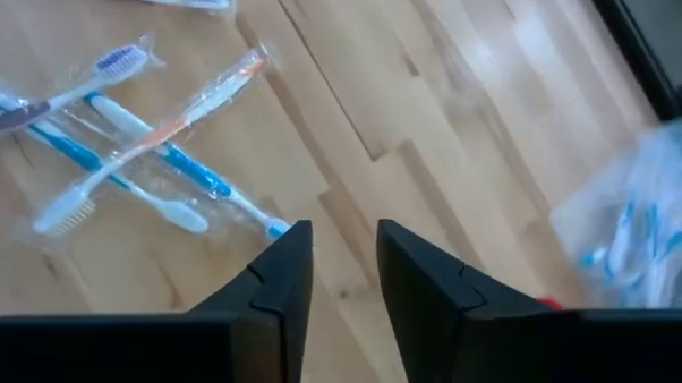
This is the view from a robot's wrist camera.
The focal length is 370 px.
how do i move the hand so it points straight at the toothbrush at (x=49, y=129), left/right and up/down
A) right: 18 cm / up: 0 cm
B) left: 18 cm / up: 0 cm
B) left: 18 cm / up: 0 cm
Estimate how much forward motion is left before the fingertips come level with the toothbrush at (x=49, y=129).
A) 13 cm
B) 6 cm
A) 13 cm
